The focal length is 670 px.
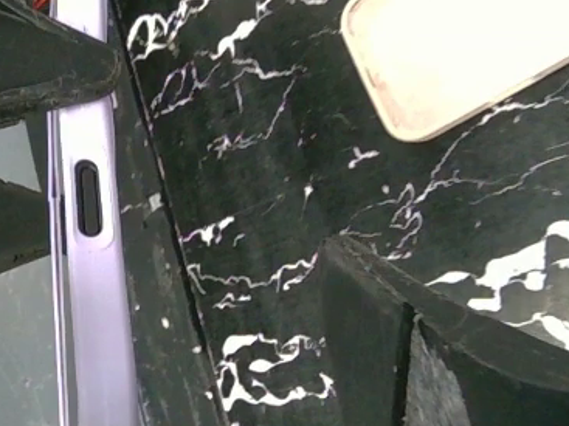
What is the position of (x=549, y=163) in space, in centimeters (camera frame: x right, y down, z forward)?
(10.2, -2.0, 28.1)

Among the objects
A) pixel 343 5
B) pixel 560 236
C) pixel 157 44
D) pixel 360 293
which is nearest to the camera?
pixel 360 293

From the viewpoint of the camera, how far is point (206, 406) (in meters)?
0.396

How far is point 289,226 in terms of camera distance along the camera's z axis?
0.356 meters

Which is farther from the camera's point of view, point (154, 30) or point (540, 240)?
point (154, 30)

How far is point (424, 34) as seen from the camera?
11.93 inches

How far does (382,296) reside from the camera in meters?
0.107

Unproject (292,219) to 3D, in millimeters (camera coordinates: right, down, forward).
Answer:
(3, 3, 354)

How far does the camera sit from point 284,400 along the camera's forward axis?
0.363 m

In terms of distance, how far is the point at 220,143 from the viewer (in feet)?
1.246

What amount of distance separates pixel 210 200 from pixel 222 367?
9.5 cm

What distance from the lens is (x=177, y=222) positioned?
40.3 cm

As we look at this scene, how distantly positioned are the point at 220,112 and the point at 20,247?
0.625 ft

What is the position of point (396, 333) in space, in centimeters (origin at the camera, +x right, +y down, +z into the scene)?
(1.5, 1.7, 10.1)

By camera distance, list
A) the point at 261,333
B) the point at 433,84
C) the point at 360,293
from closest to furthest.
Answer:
1. the point at 360,293
2. the point at 433,84
3. the point at 261,333

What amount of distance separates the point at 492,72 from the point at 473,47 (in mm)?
13

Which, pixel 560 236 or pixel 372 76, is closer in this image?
pixel 560 236

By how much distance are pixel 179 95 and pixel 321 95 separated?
0.332 feet

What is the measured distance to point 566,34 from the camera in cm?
27.0

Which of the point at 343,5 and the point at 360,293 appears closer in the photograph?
the point at 360,293

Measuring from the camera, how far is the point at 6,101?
137 mm

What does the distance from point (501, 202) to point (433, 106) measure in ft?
0.162

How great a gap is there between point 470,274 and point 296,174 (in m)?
0.098
